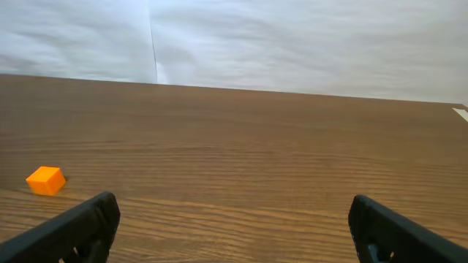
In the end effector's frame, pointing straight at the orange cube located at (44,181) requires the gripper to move down.
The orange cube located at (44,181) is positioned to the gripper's left.
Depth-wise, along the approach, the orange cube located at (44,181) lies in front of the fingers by 6.3 inches.
